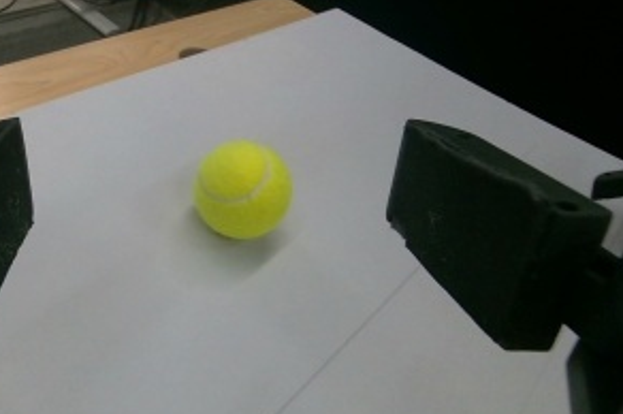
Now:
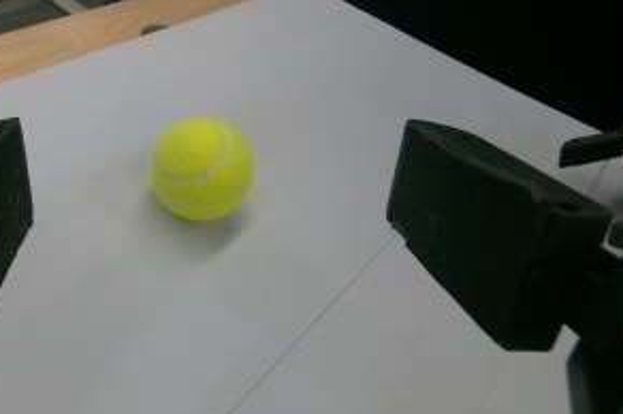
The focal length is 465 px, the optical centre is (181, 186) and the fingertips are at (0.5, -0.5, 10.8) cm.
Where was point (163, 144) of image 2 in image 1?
[208, 165]
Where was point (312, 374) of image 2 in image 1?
[345, 390]
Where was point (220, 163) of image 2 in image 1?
[263, 185]
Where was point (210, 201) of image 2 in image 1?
[251, 221]
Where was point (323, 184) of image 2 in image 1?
[356, 208]
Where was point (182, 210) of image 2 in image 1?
[223, 228]
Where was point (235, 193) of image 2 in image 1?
[275, 214]
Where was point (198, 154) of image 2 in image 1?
[242, 176]
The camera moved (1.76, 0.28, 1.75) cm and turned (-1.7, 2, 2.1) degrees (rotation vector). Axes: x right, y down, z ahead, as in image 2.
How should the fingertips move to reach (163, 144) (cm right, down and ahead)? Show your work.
Same point in image 1: (208, 165)
Lens distortion: small
Corrected for the turn = (208, 165) rotated by (1.7, -2, -2.1) degrees = (191, 151)
Parallax in x = 191 - 163 = 28 px
Pixels from centre = 191 - 181 = 10 px
Depth = (focal length * move right - pixels from centre * move ahead) / parallax = (465 * 1.76 - 10 * 1.75) / 28 = (818.4 - 17.5) / 28 = 800.9 / 28 = 28.6 cm
Right of the camera = (x - centre x) * depth / focal length = (163 - 181) * 28.6 / 465 = -1.1 cm
Down from the camera = (y - centre y) * depth / focal length = (144 - 186) * 28.6 / 465 = -2.6 cm
Offset = (right, down, depth) - fingertips = (-1.1, -2.6, 28.6) - (0.5, -0.5, 10.8) = (-1.6, -2.1, 17.8) cm
Between the fingers? no
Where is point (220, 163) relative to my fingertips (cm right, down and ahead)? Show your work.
Same point in image 1: (263, 185)
Lens distortion: small
Corrected for the turn = (263, 185) rotated by (1.7, -2, -2.1) degrees = (246, 169)
Parallax in x = 246 - 220 = 26 px
Pixels from centre = 246 - 181 = 65 px
Depth = (focal length * move right - pixels from centre * move ahead) / parallax = (465 * 1.76 - 65 * 1.75) / 26 = (818.4 - 113.75) / 26 = 704.65 / 26 = 27.1 cm
Right of the camera = (x - centre x) * depth / focal length = (220 - 181) * 27.1 / 465 = 2.3 cm
Down from the camera = (y - centre y) * depth / focal length = (163 - 186) * 27.1 / 465 = -1.3 cm
Offset = (right, down, depth) - fingertips = (2.3, -1.3, 27.1) - (0.5, -0.5, 10.8) = (1.8, -0.8, 16.3) cm
Between the fingers? no
